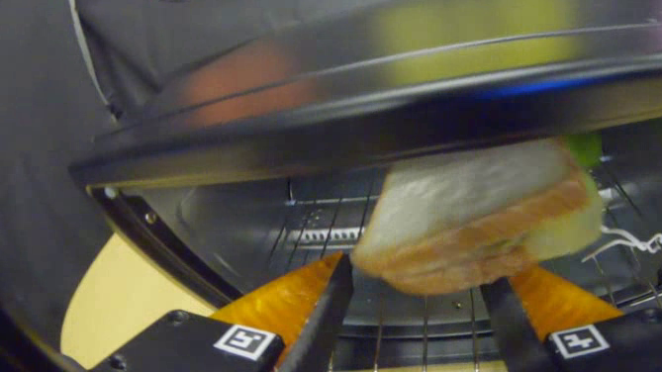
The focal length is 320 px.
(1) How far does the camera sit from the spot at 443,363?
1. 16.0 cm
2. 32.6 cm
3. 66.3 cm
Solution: 1. 16.0 cm
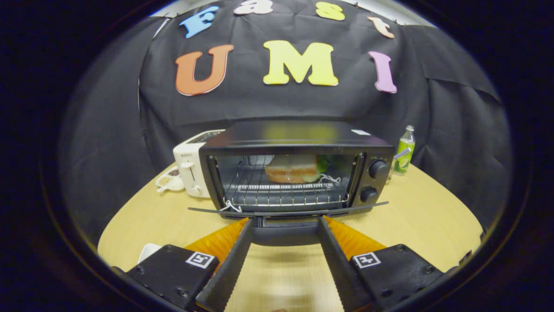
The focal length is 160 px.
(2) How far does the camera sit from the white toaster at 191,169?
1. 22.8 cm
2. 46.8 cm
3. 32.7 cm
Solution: 3. 32.7 cm
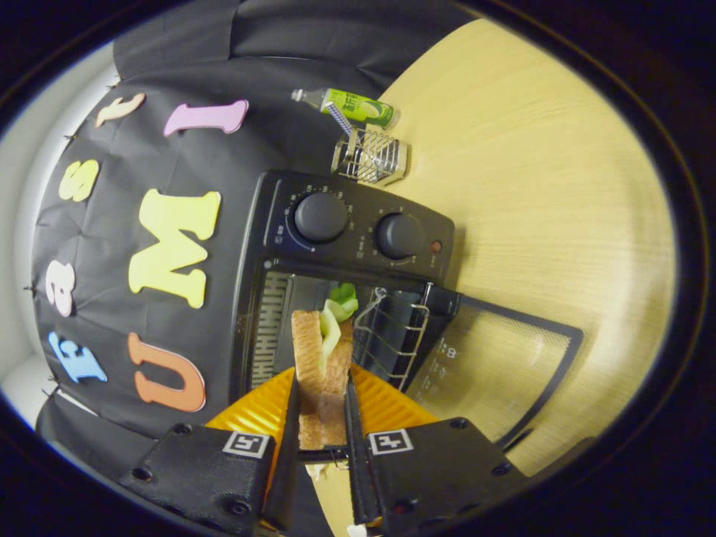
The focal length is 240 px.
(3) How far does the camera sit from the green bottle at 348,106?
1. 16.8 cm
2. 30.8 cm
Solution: 2. 30.8 cm
